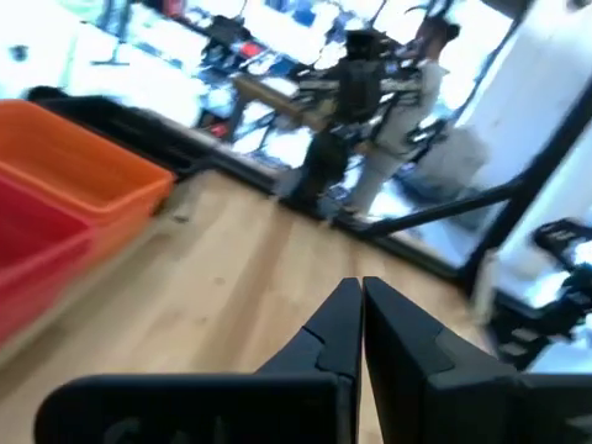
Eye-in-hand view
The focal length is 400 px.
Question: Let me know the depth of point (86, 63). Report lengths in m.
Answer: ~3.847 m

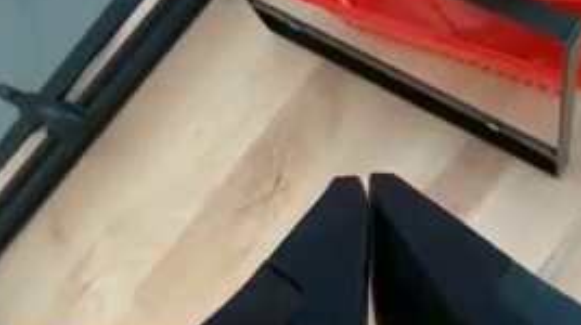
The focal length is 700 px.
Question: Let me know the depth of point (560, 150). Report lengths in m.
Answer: ~0.352 m

